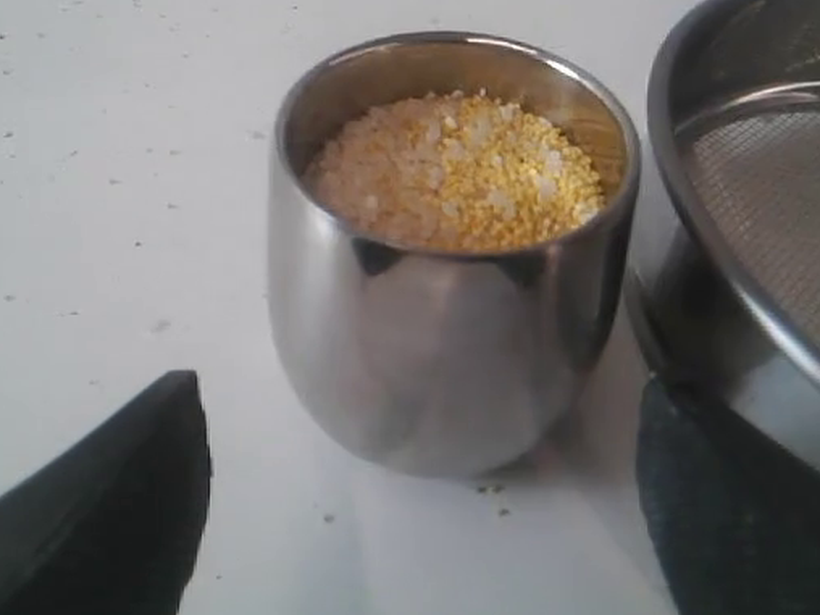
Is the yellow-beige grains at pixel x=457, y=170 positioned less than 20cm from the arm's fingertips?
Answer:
yes
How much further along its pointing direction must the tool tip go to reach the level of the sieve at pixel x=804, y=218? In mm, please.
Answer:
The sieve at pixel x=804, y=218: 112mm.
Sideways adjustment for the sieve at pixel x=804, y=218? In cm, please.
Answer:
Around 10.9cm to the right.
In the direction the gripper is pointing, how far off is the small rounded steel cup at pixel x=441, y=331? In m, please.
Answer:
Still 0.027m.
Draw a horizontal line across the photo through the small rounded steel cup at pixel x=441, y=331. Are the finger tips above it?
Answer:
No.
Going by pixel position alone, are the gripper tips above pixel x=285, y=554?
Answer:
Yes.
